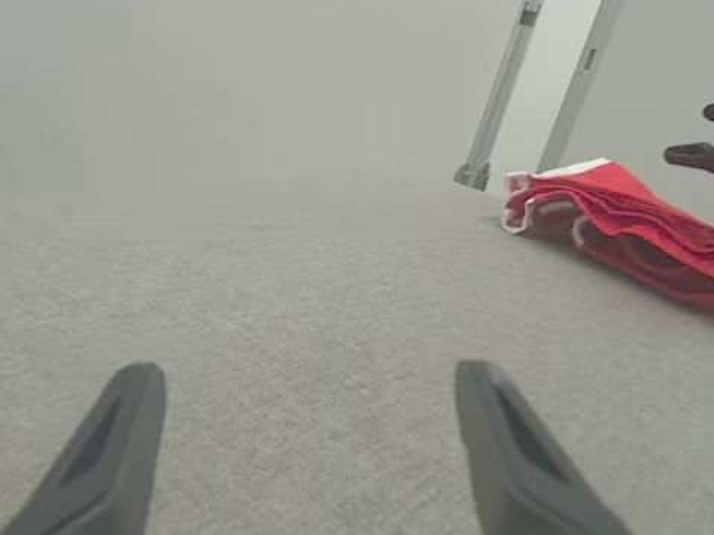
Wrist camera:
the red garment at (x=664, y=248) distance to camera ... 366 mm
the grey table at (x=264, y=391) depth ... 194 mm
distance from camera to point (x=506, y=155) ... 1252 mm
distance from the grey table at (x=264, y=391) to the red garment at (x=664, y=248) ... 247 mm
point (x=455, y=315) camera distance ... 279 mm
